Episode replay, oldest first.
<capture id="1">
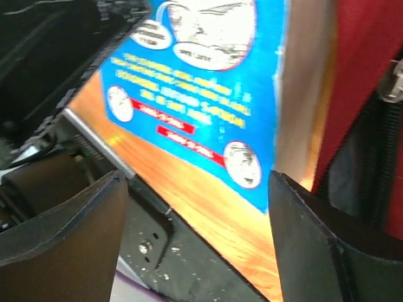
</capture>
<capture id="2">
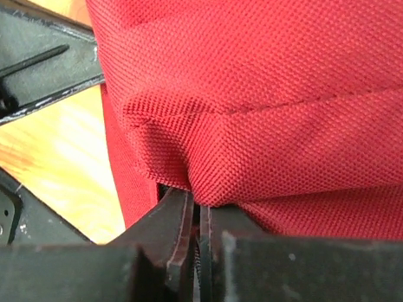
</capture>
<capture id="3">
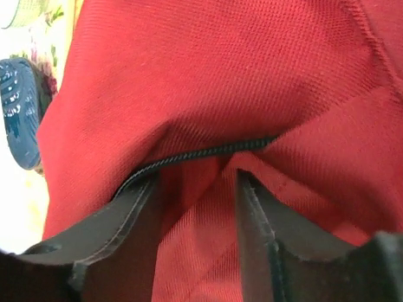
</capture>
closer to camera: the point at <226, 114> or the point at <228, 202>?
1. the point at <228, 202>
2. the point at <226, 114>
2. the point at <226, 114>
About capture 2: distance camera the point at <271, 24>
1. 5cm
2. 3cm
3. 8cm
3. 8cm
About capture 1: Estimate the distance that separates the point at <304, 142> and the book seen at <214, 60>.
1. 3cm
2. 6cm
2. 6cm
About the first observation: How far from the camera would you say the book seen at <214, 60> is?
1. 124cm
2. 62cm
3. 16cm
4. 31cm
3. 16cm
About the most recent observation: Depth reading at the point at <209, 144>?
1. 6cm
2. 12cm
2. 12cm
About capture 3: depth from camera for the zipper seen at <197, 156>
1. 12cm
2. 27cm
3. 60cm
1. 12cm
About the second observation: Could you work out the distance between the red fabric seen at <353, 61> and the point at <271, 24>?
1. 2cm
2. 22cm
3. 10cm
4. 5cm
1. 2cm
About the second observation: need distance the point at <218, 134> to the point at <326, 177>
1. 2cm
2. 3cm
2. 3cm
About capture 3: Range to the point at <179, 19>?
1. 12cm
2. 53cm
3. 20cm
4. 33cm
1. 12cm
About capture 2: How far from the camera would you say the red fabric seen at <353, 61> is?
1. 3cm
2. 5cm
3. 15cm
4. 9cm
4. 9cm
